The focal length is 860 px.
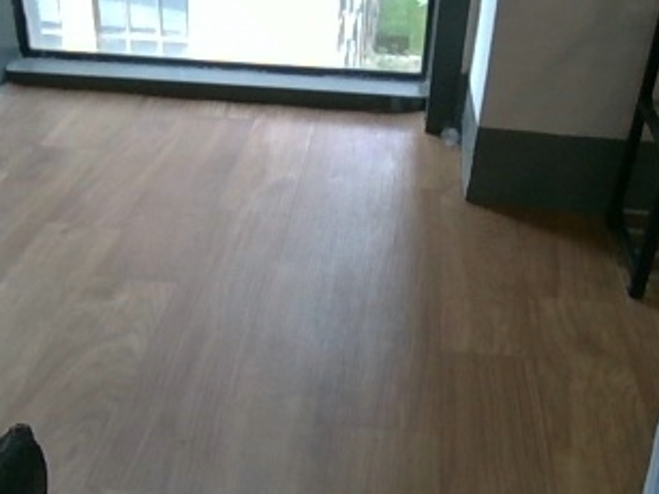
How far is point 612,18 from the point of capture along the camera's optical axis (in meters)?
1.054

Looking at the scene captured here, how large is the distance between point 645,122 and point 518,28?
20.4 centimetres

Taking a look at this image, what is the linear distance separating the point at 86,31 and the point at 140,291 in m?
0.998

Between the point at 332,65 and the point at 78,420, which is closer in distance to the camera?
the point at 78,420

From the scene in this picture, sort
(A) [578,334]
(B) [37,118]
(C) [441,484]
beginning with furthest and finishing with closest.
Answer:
(B) [37,118] > (A) [578,334] > (C) [441,484]

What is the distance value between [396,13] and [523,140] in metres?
0.632

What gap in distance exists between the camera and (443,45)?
1391 mm

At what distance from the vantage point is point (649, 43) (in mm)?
1061

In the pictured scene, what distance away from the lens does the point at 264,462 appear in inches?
29.72

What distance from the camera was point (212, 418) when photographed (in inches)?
31.52

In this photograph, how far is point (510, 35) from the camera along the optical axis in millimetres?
1092

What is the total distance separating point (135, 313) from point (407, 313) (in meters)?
0.304

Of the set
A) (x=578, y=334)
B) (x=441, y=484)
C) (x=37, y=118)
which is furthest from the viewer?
(x=37, y=118)

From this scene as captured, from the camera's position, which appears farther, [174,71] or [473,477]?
[174,71]

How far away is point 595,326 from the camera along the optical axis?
95.9 centimetres

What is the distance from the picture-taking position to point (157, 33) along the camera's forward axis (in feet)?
5.831

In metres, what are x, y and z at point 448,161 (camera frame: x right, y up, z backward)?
(0.183, 0.132, -1.339)

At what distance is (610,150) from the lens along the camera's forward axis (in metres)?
1.146

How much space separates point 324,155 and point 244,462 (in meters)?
0.681

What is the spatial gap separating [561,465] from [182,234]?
564 mm

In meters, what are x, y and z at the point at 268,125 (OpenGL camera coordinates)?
(-0.103, 0.203, -1.438)

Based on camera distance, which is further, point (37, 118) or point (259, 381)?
point (37, 118)

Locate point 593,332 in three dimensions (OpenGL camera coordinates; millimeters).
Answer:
(291, -95, -946)
